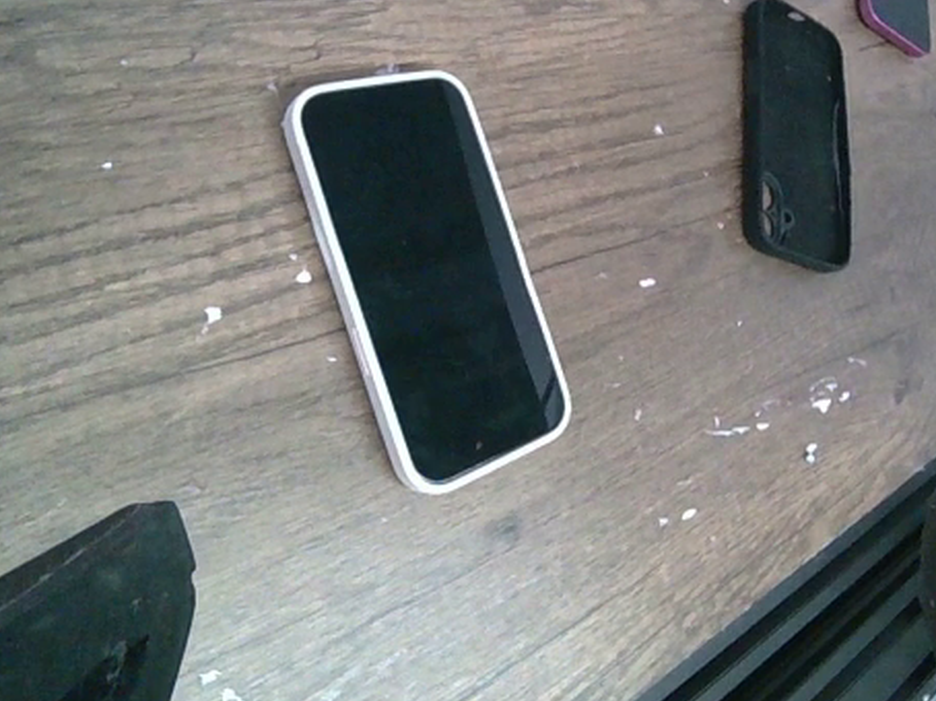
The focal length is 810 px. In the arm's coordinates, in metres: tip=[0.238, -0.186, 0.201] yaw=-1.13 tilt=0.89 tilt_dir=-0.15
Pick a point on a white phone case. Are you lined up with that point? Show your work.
White phone case: at (324, 229)
Spot straight below the gripper: (205, 504)
Error right in the image ≈ 0.028 m
Error up in the image ≈ 0.091 m
Image right, in the arm's axes = (cos(yaw), sin(yaw)) = (cos(-1.13), sin(-1.13)) = (0.427, -0.904)
Image up, in the arm's axes = (-sin(yaw), cos(yaw)) = (0.904, 0.427)
Move = error right * image right + error up * image up = 0.028 * (0.427, -0.904) + 0.091 * (0.904, 0.427) = (0.094, 0.014) m
New position = tip + move = (0.238, -0.186) + (0.094, 0.014) = (0.332, -0.172) m
Length of the move = sqrt(0.094^2 + 0.014^2) = 0.095 m
Lined up (within 0.02 m)? 0.095 >= 0.02, so no
